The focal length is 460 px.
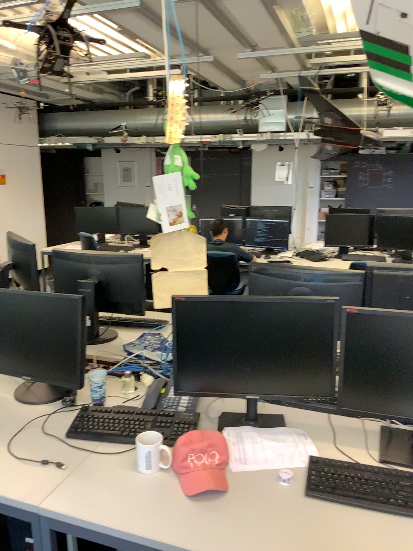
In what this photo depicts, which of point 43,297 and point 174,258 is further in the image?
point 43,297

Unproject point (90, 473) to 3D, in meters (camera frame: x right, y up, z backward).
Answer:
(-0.35, -0.62, -1.40)

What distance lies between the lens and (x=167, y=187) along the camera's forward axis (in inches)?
62.7

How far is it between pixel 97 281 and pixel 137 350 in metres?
0.50

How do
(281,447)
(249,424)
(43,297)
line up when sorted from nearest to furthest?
(281,447) → (249,424) → (43,297)

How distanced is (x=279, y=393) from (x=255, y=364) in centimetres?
13

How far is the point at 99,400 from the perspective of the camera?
1.88 metres

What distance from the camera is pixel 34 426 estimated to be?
167 cm

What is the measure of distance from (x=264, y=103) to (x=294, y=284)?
9.93 feet

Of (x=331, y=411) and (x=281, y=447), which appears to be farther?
(x=331, y=411)

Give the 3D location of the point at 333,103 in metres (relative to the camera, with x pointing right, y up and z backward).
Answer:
(1.25, 1.62, -4.47)

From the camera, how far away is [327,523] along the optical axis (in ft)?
3.96

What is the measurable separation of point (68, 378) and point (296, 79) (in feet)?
12.3

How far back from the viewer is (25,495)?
51.7 inches

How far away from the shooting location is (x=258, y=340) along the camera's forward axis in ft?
5.08

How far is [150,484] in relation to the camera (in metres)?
1.35

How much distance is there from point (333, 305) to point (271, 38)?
3315mm

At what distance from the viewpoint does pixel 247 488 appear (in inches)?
52.6

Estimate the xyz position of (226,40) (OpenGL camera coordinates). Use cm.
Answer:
(19, 209, -419)

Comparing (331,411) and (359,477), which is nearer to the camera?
(359,477)

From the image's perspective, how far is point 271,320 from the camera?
5.04ft

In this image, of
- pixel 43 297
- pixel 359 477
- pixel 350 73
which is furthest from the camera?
pixel 350 73

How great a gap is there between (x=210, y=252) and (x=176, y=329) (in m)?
3.18
